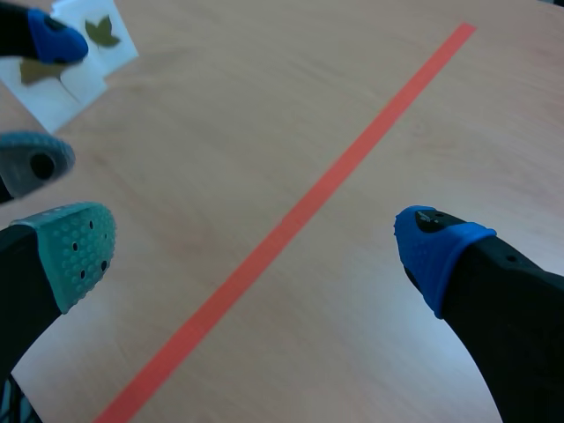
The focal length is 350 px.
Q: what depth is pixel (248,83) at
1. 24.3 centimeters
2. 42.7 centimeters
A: 2.
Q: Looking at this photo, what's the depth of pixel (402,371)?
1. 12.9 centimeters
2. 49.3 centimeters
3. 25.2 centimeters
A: 3.
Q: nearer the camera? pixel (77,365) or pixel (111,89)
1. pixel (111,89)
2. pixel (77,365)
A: 2.
